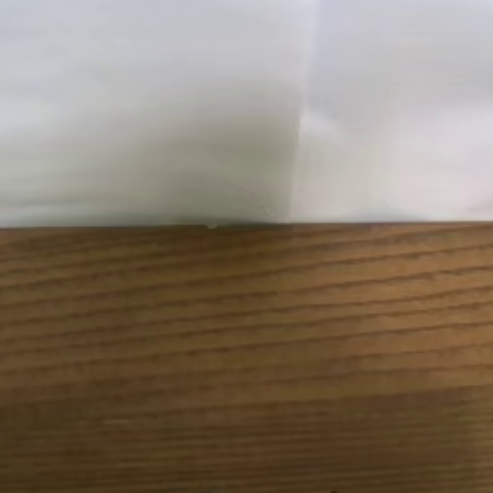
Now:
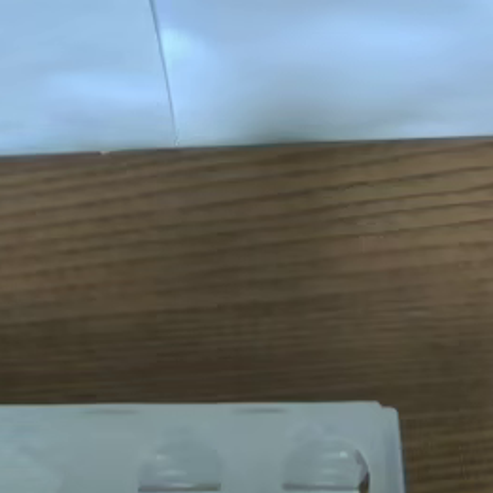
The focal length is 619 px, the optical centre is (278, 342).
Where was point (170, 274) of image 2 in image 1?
[293, 362]
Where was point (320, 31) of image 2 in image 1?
[466, 120]
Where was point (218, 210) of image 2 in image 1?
[336, 293]
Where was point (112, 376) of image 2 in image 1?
[239, 475]
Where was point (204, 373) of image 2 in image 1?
[337, 472]
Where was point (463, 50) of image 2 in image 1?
out of view
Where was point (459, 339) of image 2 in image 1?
out of view
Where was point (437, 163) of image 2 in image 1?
out of view
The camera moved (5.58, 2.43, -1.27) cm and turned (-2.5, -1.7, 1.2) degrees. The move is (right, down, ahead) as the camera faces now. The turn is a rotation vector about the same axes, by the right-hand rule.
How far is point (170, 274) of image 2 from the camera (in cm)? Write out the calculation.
Match in image 1: (293, 362)
Lens distortion: small
With the camera's turn undone = (293, 362) rotated by (2.5, 1.7, -1.2) degrees = (312, 334)
Shift in x = 312 - 170 = 142 px
Pixels from centre = 312 - 278 = 34 px
Depth = (focal length * move right - pixels from centre * move ahead) / shift = (619 * 5.58 - 34 * (-1.27)) / 142 = (3454.02 - (-43.18)) / 142 = 3497.2 / 142 = 24.6 cm
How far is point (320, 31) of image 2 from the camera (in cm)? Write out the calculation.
Match in image 1: (466, 120)
Lens distortion: small
With the camera's turn undone = (466, 120) rotated by (2.5, 1.7, -1.2) degrees = (485, 82)
Shift in x = 485 - 320 = 165 px
Pixels from centre = 485 - 278 = 207 px
Depth = (focal length * move right - pixels from centre * move ahead) / shift = (619 * 5.58 - 207 * (-1.27)) / 165 = (3454.02 - (-262.89)) / 165 = 3716.91 / 165 = 22.5 cm
